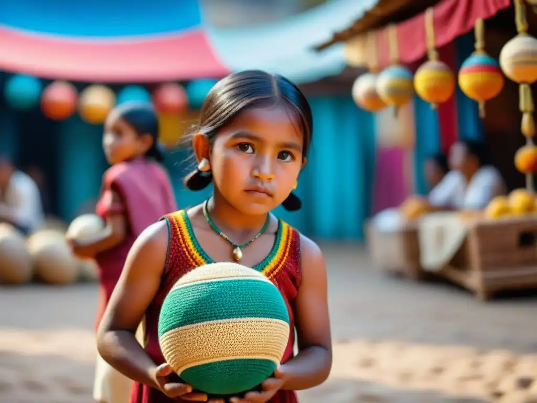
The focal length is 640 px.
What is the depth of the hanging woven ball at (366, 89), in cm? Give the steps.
Edge pixels: (363, 73), (375, 111)
Actual size ≈ 24.5 cm
Size in the image = √((375 − 363)² + (111 − 73)²) = 40 px
Distance from the camera = focal length × actual size / size in the image = 640 × 24.5 / 40 = 392.0 cm
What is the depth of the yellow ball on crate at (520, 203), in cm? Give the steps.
Edge pixels: (507, 201), (536, 201)
Actual size ≈ 24.6 cm
Size in the image = 536 − 507 = 29 px
Distance from the camera = focal length × actual size / size in the image = 640 × 24.6 / 29 = 542.9 cm
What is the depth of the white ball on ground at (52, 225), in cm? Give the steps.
Edge pixels: (41, 224), (67, 229)
Actual size ≈ 34.9 cm
Size in the image = √((67 − 41)² + (229 − 224)²) = 26 px
Distance from the camera = focal length × actual size / size in the image = 640 × 34.9 / 26 = 859.1 cm
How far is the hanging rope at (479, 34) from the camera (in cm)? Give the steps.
Edge pixels: (479, 18), (480, 53)
Actual size ≈ 16.4 cm
Size in the image = √((480 − 479)² + (53 − 18)²) = 35 px
Distance from the camera = focal length × actual size / size in the image = 640 × 16.4 / 35 = 299.9 cm
